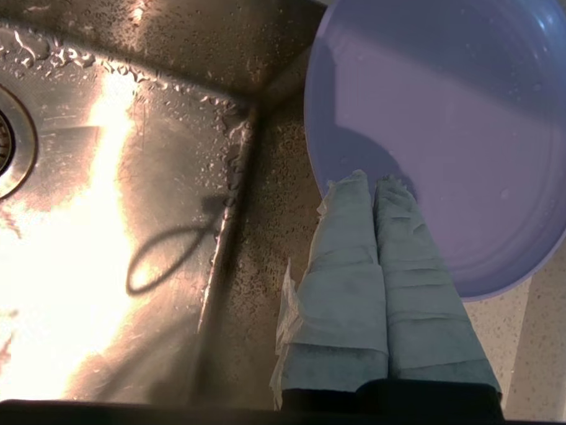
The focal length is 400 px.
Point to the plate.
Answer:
(459, 129)

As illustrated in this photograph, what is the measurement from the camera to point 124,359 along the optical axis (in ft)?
1.41

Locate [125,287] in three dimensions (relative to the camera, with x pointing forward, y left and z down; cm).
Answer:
(43.1, 16.0, 7.7)

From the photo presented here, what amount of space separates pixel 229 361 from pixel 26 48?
355 millimetres

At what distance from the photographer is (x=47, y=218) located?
16.18 inches

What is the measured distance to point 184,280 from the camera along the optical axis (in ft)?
1.47

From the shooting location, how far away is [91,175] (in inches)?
16.59

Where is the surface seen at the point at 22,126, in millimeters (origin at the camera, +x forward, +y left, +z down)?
(403, 243, -81)

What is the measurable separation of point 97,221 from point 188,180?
9.7 cm

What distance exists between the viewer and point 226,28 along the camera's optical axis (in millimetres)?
317

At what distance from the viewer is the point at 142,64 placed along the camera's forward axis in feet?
1.39

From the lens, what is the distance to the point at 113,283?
42.8cm

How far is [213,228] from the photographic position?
45.9 cm

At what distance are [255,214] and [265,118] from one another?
0.345ft

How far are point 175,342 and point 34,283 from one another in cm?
14.5
